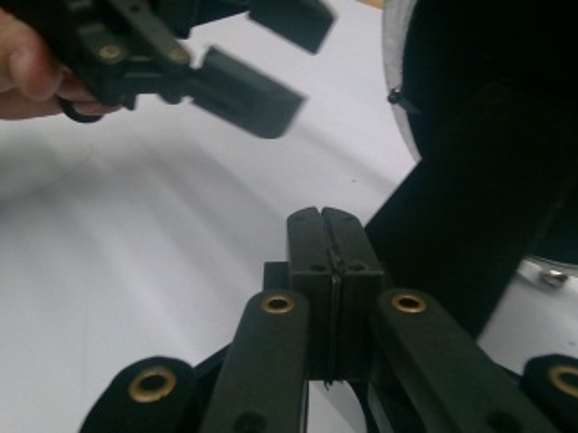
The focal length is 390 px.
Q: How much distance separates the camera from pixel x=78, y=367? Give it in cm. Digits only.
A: 16.9
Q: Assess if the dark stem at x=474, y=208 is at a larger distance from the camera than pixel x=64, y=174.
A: no
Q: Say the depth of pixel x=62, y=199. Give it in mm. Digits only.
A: 247
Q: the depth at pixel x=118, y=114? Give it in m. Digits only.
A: 0.318
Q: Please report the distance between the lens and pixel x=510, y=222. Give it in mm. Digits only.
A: 115
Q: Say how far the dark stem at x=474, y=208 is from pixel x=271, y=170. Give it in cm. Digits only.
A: 16.2
